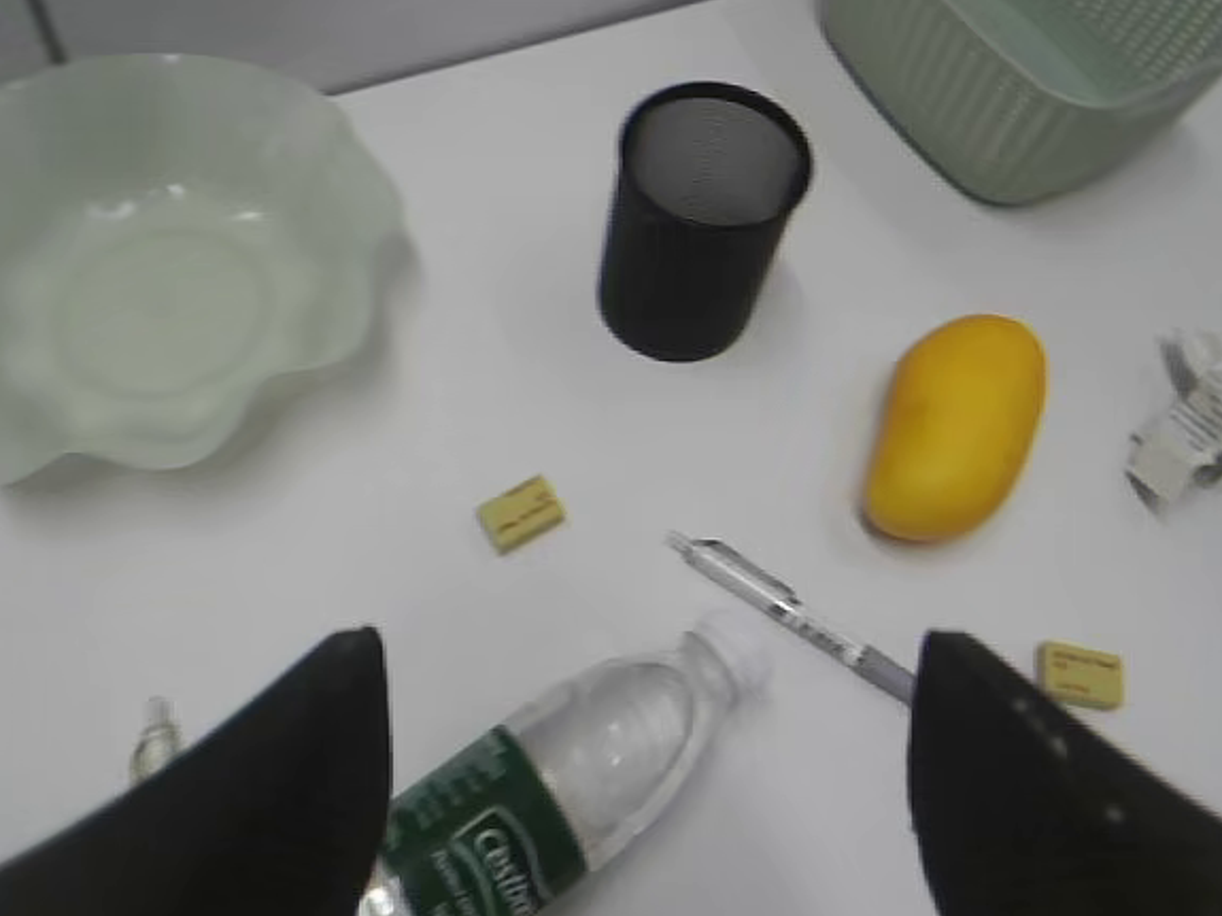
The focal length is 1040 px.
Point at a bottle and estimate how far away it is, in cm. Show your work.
Pixel: (564, 804)
Opposite edges: (491, 732), (593, 873)
Apparent size = sqrt((593 - 491)**2 + (873 - 732)**2) = 174 px
Real size ~ 5.7 cm
Depth = focal length * real size / apparent size = 1040 * 5.7 / 174 = 34.1 cm
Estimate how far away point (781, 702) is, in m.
0.419
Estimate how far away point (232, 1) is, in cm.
48.4
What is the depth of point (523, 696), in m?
0.409
